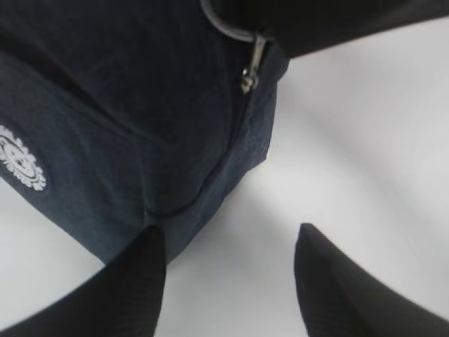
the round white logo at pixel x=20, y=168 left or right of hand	Left
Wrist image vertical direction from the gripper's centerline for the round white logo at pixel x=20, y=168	Up
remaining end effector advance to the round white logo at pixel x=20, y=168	3.8 cm
